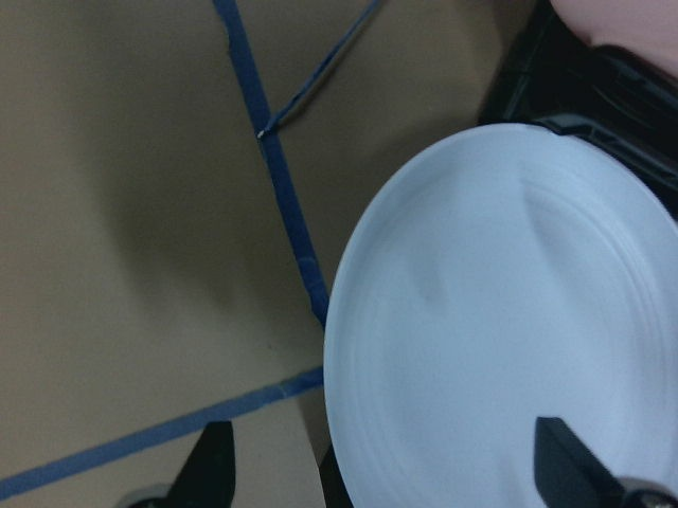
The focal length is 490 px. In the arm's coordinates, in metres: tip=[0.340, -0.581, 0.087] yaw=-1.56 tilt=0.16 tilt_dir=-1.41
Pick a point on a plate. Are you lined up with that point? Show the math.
Plate: pixel (504, 293)
Where the gripper would land: (350, 375)
Offset right in the image ≈ 0.079 m
Offset up in the image ≈ 0.031 m
Image right, in the arm's axes = (cos(yaw), sin(yaw)) = (cos(-1.56), sin(-1.56)) = (0.011, -1.000)
Image up, in the arm's axes = (-sin(yaw), cos(yaw)) = (1.000, 0.011)
Move = offset right × image right + offset up × image up = 0.079 × (0.011, -1.000) + 0.031 × (1.000, 0.011) = (0.032, -0.079) m
Goal = tip + move = (0.340, -0.581) + (0.032, -0.079) = (0.372, -0.660) m
Distance to move = √(0.032² + (-0.079)²) = 0.085 m
Lined up (within 0.02 m)? 0.085 ≥ 0.02, so no
